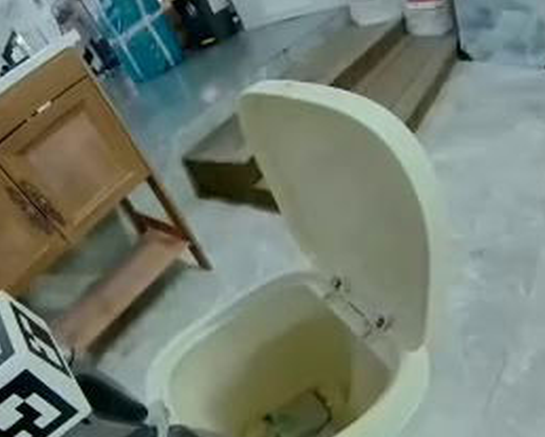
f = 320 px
(1) Depth to the bin seen at column 301, row 359, please. Answer none if you can't see it.
Solution: ~51.8 cm.
